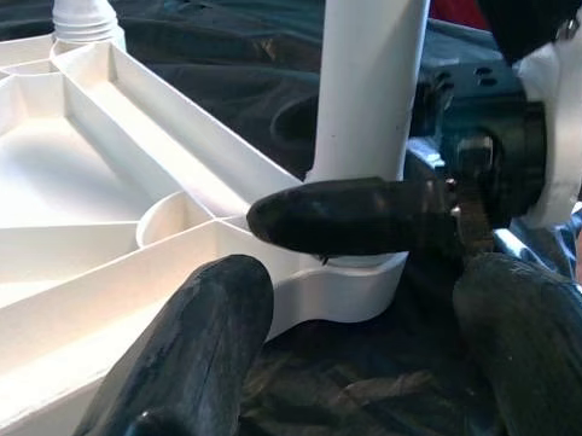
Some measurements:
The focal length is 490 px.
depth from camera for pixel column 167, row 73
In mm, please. Roughly 396 millimetres.
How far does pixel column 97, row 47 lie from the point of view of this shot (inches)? 14.5 inches, roughly.
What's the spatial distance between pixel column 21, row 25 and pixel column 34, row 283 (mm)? Around 335 millimetres.
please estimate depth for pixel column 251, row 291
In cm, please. I'd estimate 9.1 centimetres.
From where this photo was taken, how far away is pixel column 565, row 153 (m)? About 0.156 metres.
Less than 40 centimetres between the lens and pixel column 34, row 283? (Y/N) Y
